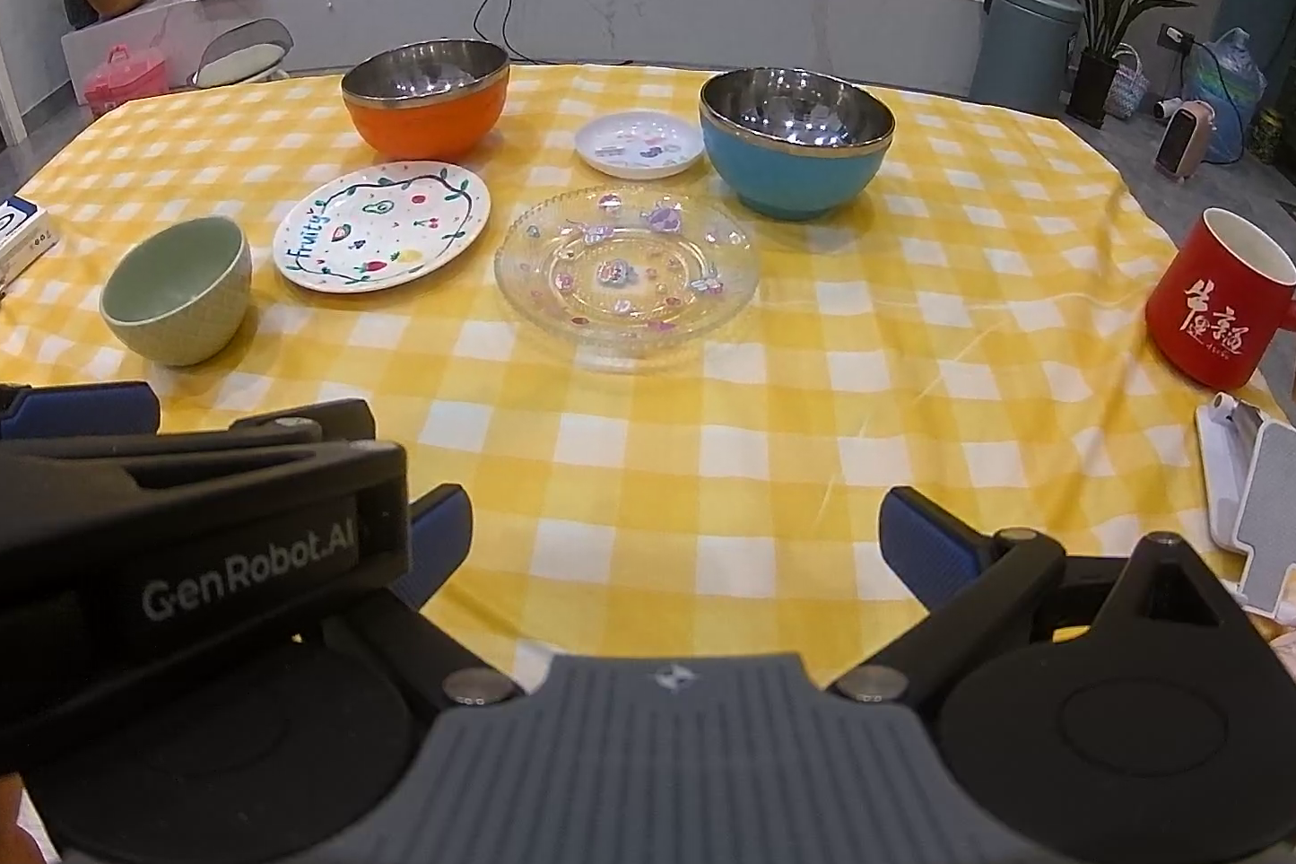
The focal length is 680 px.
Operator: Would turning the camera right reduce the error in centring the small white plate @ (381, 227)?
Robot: no
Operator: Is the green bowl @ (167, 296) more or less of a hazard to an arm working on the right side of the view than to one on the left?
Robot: less
